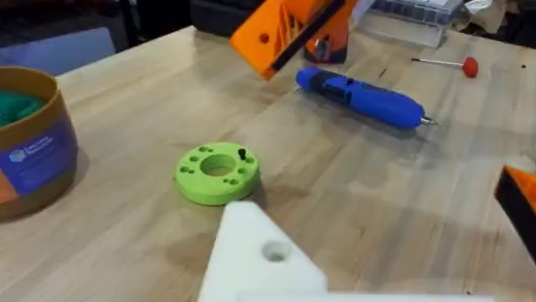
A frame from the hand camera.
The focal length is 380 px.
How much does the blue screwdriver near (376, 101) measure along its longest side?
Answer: My estimate is 221 mm.
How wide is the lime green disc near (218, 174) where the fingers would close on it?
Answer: 87 mm wide.
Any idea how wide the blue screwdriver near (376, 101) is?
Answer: I'd say 42 mm.
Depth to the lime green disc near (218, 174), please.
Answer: 424 mm or so.
